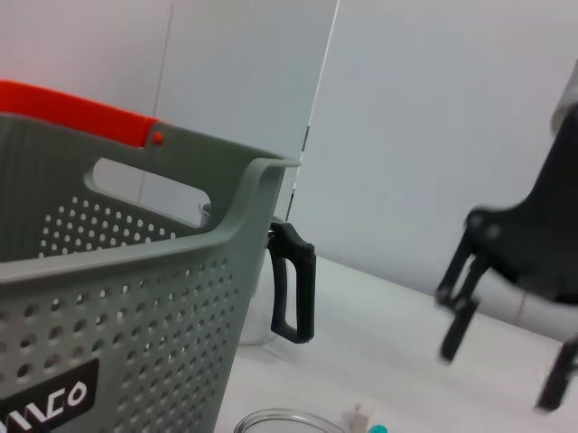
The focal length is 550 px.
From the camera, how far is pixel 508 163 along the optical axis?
0.771 meters

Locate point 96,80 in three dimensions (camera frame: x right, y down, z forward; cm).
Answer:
(-30.0, -22.4, 89.1)

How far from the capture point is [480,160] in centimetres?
78.6

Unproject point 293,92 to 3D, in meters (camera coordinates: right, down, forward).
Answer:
(0.016, -0.194, 0.836)

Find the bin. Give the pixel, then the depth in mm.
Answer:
(136, 271), 209 mm

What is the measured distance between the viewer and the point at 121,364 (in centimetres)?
21.7

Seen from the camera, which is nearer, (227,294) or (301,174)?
(227,294)

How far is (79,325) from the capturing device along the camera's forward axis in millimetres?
191

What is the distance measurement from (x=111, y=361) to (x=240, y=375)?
0.839 ft

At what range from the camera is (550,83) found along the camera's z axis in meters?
0.740

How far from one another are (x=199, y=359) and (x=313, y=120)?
656mm

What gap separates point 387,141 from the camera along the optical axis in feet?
2.748

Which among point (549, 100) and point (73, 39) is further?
point (73, 39)

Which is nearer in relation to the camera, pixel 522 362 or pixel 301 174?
pixel 522 362

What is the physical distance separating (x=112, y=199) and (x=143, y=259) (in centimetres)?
21.7

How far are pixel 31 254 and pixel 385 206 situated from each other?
555 millimetres

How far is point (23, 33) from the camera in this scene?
903mm

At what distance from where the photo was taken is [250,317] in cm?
57.1
